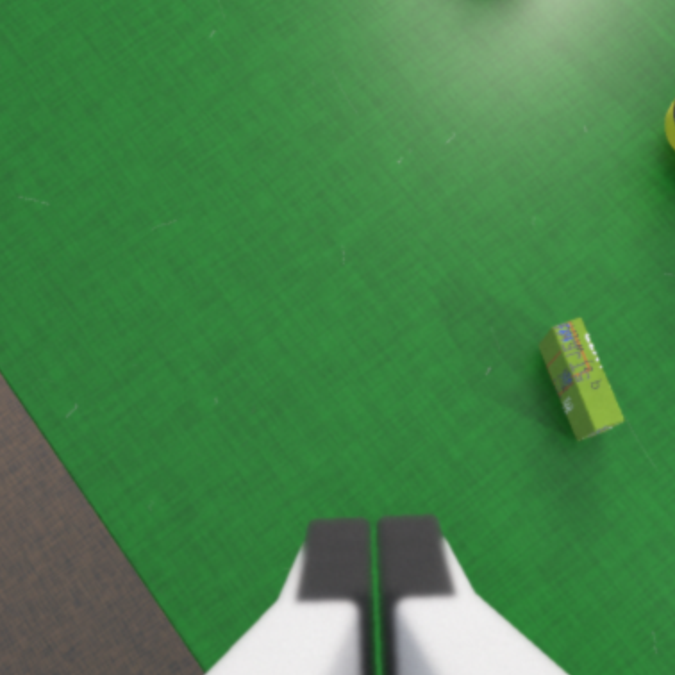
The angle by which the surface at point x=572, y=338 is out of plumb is 90°.
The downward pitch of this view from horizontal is 74°.
